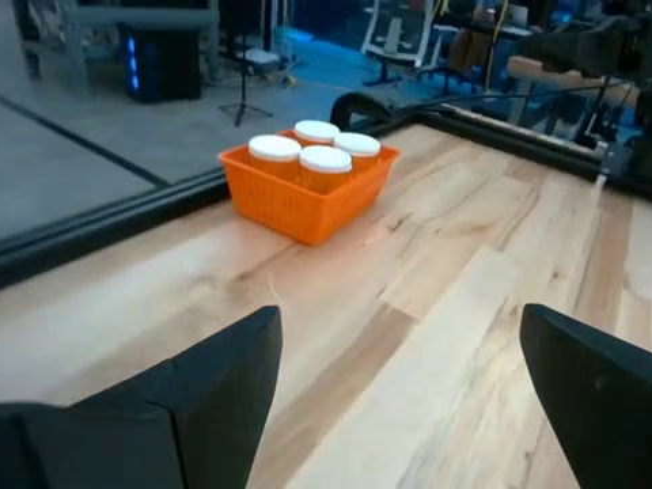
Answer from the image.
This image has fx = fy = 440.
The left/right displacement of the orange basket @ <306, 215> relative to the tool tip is 6.1 cm to the left.
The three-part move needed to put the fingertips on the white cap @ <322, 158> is 4.8 cm to the left, 0.1 cm up and 28.4 cm forward.
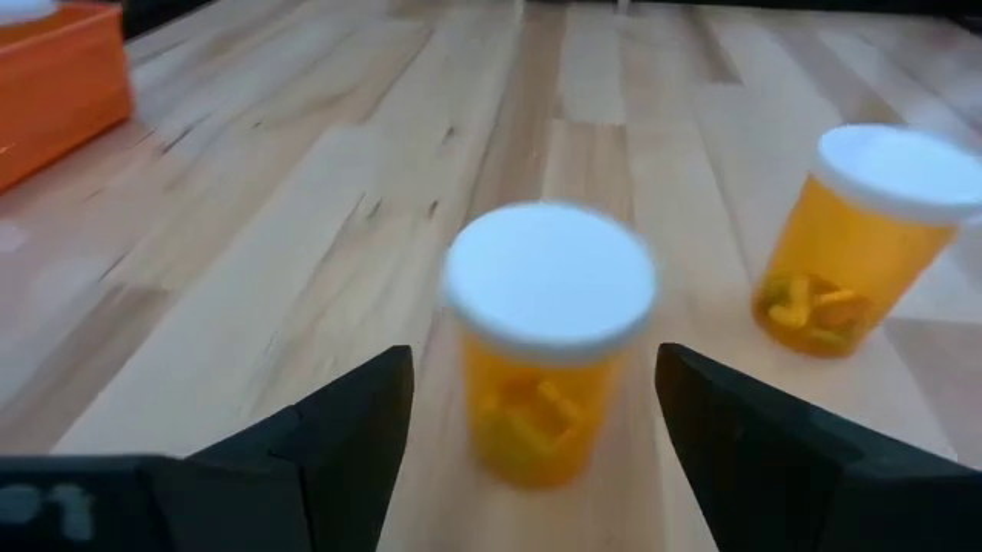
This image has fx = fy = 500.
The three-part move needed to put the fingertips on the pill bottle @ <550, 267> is 0.1 cm to the right, 2.3 cm up and 0.2 cm forward.
